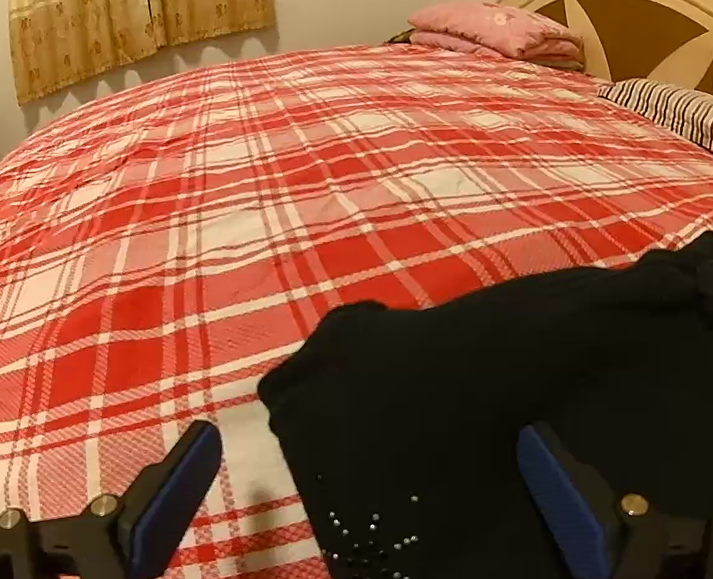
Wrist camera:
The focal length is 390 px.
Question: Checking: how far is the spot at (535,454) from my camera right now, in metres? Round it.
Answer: 0.09 m

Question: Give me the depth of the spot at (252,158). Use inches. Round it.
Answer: 14 in

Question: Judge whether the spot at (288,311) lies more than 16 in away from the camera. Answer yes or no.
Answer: no

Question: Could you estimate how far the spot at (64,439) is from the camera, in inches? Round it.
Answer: 5 in

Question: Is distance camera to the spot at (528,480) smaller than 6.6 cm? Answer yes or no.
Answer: no

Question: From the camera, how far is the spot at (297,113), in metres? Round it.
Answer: 0.46 m

